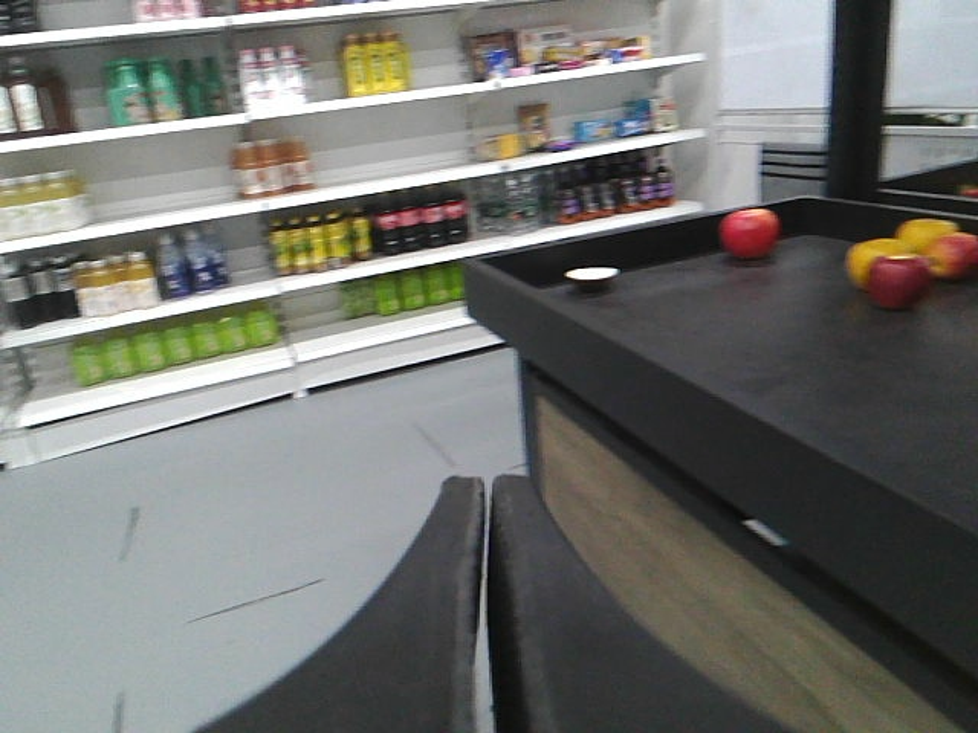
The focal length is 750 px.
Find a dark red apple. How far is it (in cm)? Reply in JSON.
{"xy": [897, 281], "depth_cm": 99.9}
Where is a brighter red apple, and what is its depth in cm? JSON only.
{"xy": [952, 252], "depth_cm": 109.1}
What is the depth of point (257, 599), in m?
1.754
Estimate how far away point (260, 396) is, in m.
2.712
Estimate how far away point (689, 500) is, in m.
0.644
